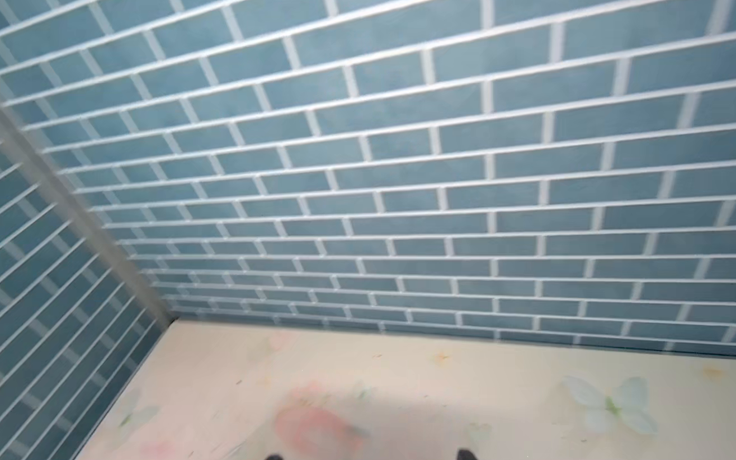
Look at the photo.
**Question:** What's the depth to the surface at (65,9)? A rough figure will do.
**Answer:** 50 cm, roughly.

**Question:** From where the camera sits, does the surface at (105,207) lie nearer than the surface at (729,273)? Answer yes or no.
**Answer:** No.

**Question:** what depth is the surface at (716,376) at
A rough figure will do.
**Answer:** It's 53 cm away.

